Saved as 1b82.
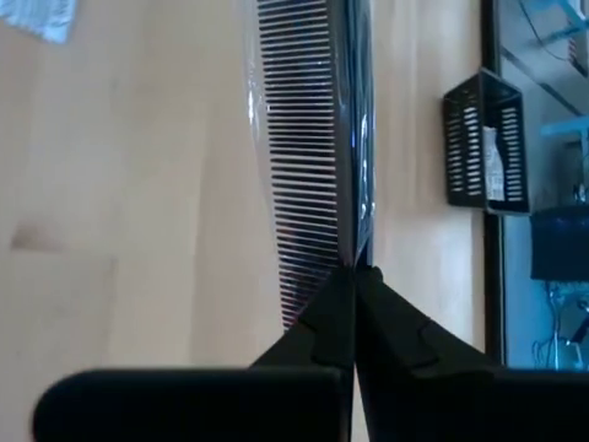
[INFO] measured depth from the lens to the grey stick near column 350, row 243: 10.5 cm
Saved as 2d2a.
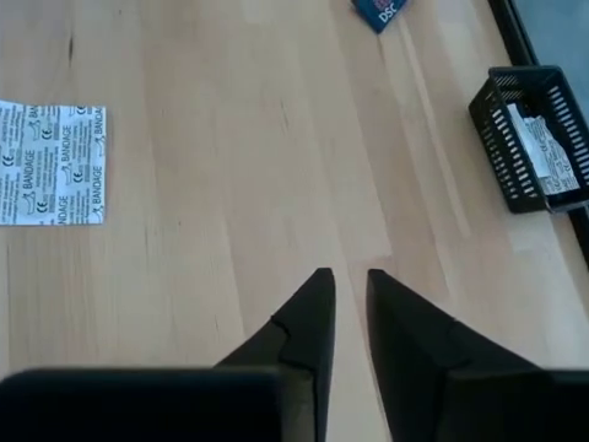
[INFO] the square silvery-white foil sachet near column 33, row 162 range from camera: 28.3 cm
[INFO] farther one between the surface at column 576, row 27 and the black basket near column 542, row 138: the surface at column 576, row 27
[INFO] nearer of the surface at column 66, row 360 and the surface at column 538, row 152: the surface at column 66, row 360
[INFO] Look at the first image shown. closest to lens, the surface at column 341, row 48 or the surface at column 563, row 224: the surface at column 341, row 48
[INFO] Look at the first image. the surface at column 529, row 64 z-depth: 278.4 cm
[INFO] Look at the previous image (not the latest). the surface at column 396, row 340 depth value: 6.7 cm
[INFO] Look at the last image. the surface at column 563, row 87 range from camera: 41.7 cm
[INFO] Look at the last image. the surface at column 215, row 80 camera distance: 34.7 cm
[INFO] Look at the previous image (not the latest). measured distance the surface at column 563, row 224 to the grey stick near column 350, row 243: 289.8 cm
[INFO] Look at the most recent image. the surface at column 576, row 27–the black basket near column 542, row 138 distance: 235.1 cm
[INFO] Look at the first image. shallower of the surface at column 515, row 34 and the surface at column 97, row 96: the surface at column 97, row 96
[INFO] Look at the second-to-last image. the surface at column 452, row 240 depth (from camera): 44.3 cm
